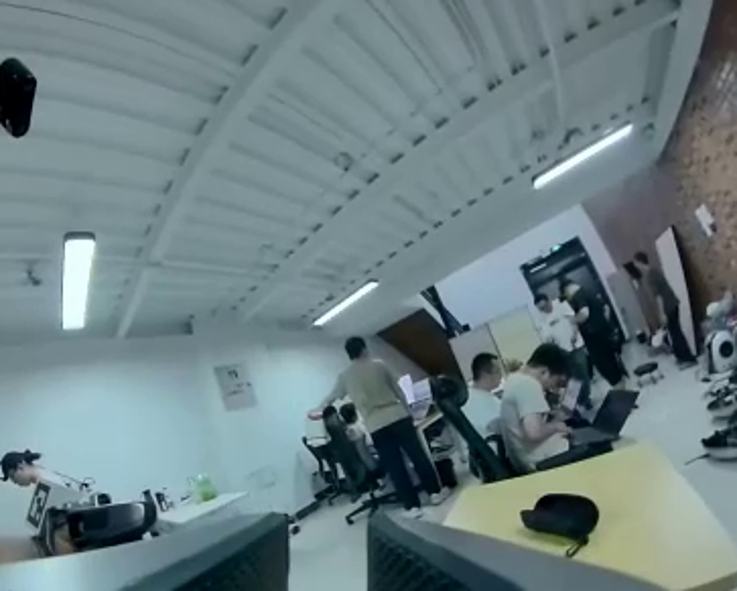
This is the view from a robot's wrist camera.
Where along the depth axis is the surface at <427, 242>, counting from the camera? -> 437 cm
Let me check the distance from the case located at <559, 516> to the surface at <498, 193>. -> 396 cm
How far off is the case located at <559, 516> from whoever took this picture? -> 47 cm
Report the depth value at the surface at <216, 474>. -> 272 cm
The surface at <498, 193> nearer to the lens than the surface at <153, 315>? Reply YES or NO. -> NO
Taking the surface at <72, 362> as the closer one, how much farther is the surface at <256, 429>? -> 119 cm
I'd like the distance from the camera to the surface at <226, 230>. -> 261 cm
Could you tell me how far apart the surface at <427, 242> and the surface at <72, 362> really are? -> 460 cm
